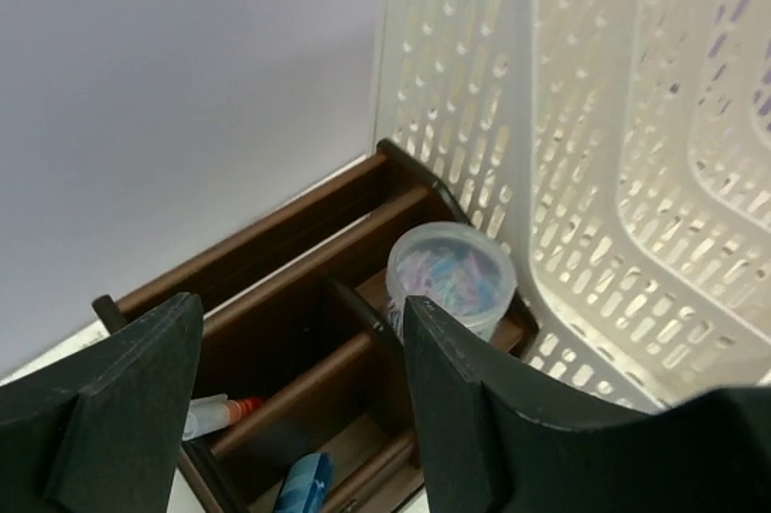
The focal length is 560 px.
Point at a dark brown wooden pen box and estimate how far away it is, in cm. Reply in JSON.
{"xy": [307, 344], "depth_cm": 30.9}
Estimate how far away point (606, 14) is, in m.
0.282
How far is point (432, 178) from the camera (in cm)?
30.2
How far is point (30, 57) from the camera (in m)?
0.271
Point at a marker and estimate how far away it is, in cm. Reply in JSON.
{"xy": [307, 485], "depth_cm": 26.7}
